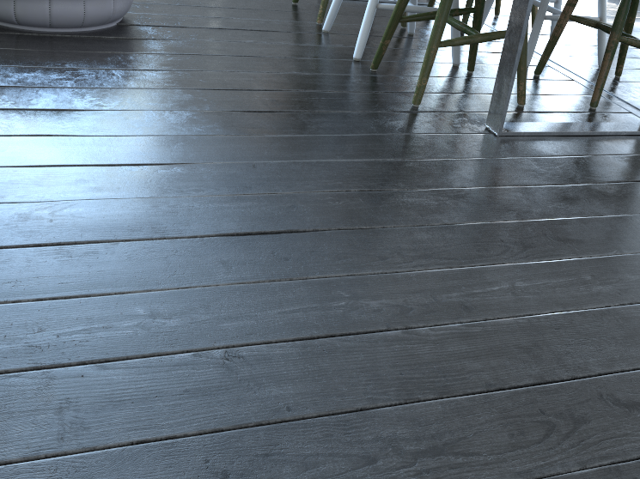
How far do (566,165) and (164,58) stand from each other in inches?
52.1

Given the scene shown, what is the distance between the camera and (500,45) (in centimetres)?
322

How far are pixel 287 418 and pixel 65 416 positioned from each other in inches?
11.7

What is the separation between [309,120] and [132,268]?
35.8 inches

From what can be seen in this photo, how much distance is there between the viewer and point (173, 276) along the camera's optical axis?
4.51 feet

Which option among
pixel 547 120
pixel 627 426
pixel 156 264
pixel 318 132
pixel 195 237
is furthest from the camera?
pixel 547 120

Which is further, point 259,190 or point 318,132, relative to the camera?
point 318,132

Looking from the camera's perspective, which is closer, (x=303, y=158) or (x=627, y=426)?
(x=627, y=426)

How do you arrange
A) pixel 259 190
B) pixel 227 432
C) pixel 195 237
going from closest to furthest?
pixel 227 432
pixel 195 237
pixel 259 190

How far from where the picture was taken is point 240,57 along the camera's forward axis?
259cm

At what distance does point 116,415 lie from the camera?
3.51 ft

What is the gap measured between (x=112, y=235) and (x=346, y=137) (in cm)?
80

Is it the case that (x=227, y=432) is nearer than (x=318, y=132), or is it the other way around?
(x=227, y=432)

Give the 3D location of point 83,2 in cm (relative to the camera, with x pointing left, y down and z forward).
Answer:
(80, -81, 256)

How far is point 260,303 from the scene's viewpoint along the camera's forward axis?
1.34m

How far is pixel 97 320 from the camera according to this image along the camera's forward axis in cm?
125

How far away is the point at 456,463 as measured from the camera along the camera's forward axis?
106 centimetres

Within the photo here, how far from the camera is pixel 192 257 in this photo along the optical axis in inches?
56.6

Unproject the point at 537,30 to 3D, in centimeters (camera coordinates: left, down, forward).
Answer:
(-85, -82, 288)

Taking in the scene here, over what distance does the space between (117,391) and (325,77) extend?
1.61m

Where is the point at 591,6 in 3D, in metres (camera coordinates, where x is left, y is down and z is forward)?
(-1.64, -1.40, 4.38)

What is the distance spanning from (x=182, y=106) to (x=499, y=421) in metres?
1.34

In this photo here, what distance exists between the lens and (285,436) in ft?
3.51
